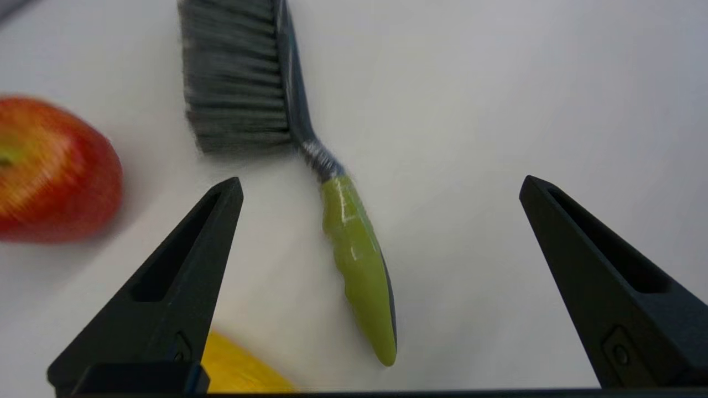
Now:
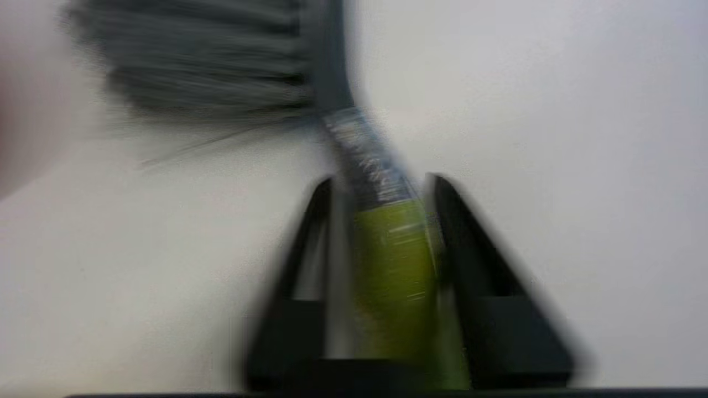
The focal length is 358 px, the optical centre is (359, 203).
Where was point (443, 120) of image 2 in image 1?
[349, 147]
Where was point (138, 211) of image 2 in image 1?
hidden
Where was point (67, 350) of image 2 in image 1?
hidden
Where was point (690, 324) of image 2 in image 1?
[501, 228]
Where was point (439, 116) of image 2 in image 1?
[346, 145]
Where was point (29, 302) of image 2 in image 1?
hidden
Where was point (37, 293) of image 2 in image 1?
hidden
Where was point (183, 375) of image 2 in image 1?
[236, 297]
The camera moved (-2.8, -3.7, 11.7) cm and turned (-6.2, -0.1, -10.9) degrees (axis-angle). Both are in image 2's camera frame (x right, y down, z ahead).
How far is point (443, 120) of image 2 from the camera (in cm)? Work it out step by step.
Same point in image 1: (349, 147)
Lens distortion: small
Without the rotation = (349, 147) rotated by (6.2, 0.1, 10.9) degrees = (364, 106)
Shift in x = 364 - 443 = -79 px
Pixels from centre = 364 - 359 = 5 px
Depth = (focal length * move right - pixels from centre * move ahead) / shift = (358 * (-2.8) - 5 * 11.7) / (-79) = (-1002.4 - 58.5) / (-79) = -1060.9 / (-79) = 13.4 cm
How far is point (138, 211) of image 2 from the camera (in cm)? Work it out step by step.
Same point in image 1: hidden, so can't triangulate
Estimated depth ≈ 12.2 cm
